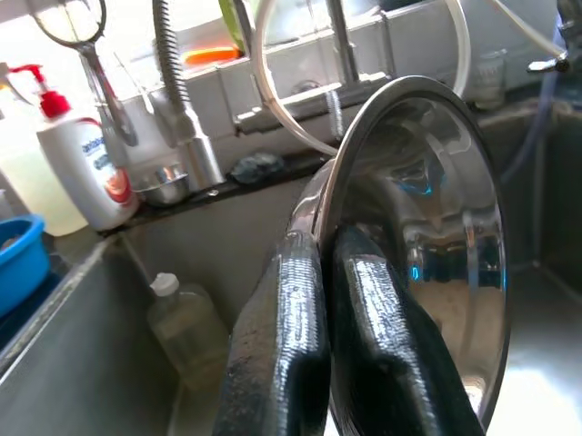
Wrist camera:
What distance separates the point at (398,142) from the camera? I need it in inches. 6.3
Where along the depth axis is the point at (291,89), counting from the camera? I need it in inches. 17.7
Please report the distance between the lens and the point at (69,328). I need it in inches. 13.1
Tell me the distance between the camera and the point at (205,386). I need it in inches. 18.8
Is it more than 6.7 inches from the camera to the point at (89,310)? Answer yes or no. Yes.
